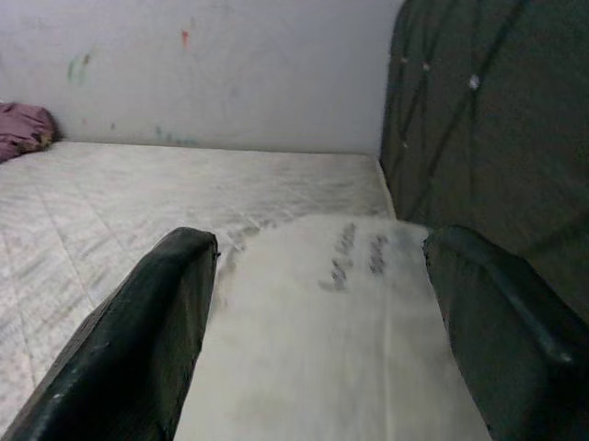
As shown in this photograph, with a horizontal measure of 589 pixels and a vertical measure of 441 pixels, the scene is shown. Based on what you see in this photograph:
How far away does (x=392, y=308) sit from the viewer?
1.165 ft

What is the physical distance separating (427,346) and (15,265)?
74.3 cm

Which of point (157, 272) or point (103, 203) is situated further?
point (103, 203)

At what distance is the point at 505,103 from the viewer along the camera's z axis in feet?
1.225

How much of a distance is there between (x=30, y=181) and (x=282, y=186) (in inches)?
28.73

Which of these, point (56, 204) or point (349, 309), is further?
point (56, 204)

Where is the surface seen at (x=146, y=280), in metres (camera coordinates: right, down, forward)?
(-0.027, 0.012, 0.069)

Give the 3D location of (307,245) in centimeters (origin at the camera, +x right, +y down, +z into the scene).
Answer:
(1.6, 3.6, 47.6)

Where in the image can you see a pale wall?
(202, 64)

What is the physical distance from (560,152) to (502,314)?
272 millimetres

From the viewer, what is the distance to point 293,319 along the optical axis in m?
0.357

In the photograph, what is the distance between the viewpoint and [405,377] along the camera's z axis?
288 millimetres

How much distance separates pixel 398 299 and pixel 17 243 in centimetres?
78.6

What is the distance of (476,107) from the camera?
1.468ft

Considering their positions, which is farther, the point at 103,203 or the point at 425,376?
the point at 103,203

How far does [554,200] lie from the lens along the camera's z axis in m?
0.281

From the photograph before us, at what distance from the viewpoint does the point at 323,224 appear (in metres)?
0.539

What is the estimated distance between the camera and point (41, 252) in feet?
2.436
